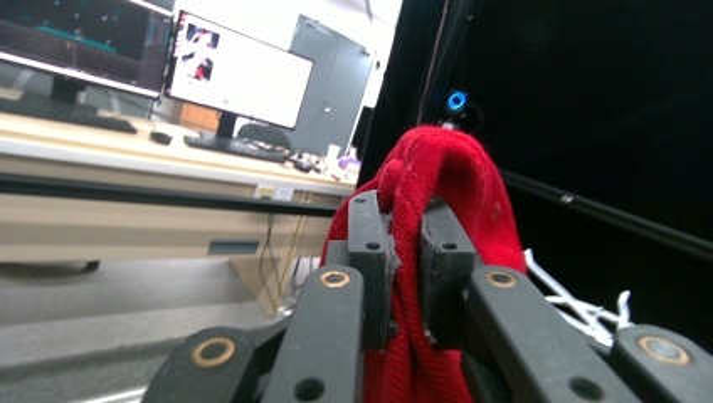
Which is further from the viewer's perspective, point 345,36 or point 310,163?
point 345,36

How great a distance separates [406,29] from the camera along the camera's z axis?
1219 millimetres

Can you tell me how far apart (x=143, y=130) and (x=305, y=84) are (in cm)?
74.4

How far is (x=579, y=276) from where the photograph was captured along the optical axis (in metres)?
1.028

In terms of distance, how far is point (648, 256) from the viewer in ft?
2.965

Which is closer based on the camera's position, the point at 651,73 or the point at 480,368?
the point at 480,368

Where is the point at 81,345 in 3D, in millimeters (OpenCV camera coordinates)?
(-948, 494, 1246)

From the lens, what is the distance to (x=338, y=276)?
72mm

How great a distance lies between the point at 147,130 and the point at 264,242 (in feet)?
2.141

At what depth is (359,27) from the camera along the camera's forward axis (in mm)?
4340

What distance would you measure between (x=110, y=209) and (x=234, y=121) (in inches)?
27.57

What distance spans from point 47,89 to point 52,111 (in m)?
0.241

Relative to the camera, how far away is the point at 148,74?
55.86 inches

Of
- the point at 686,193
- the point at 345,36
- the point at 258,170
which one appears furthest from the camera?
the point at 345,36

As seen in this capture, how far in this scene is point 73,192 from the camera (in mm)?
845

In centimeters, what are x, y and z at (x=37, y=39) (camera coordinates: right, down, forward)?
(-106.3, -54.2, 120.9)

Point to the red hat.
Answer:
(486, 204)

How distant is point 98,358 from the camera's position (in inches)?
48.12
